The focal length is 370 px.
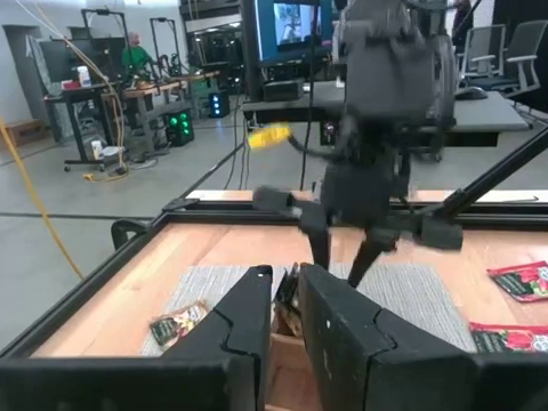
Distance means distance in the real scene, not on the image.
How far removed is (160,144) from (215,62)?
5.003 feet

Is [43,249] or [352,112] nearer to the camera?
[352,112]

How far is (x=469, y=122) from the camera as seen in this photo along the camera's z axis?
1.031m

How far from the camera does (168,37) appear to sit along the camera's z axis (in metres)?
5.290

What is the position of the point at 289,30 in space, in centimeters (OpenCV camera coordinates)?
(4.8, -58.3, 123.9)

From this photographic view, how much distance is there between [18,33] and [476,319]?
6732 millimetres

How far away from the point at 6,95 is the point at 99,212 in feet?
11.909

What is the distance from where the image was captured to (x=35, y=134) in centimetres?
577.4

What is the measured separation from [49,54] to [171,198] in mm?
2364

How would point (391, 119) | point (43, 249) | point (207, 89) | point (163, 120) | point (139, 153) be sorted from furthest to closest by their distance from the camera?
point (207, 89) > point (163, 120) > point (139, 153) > point (43, 249) > point (391, 119)

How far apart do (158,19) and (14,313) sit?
14.767ft

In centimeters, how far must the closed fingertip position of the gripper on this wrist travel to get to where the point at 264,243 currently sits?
51.7

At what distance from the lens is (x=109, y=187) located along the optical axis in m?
3.815

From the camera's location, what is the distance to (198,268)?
1.850 feet

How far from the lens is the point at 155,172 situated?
13.778ft

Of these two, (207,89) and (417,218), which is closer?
(417,218)

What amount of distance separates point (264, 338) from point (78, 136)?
5.106m

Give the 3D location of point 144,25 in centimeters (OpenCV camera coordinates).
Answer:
(-183.9, -254.5, 509.8)

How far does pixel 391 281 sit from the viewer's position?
50.6 centimetres

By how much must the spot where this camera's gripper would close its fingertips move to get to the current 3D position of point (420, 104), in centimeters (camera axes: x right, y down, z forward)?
(9.9, -9.0, 15.3)

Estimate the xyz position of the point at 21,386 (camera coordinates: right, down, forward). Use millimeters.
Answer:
(-24, 17, 33)

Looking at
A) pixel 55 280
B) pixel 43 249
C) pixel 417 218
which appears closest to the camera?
pixel 417 218

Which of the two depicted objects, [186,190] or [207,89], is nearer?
[186,190]

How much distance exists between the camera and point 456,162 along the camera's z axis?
134.85 inches

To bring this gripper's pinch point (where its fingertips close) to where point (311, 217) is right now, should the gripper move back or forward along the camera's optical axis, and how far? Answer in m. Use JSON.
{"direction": "forward", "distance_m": 0.232}

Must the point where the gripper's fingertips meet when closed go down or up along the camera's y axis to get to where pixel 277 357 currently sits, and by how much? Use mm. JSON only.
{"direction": "down", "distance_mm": 119}

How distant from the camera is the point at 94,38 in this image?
14.039 ft
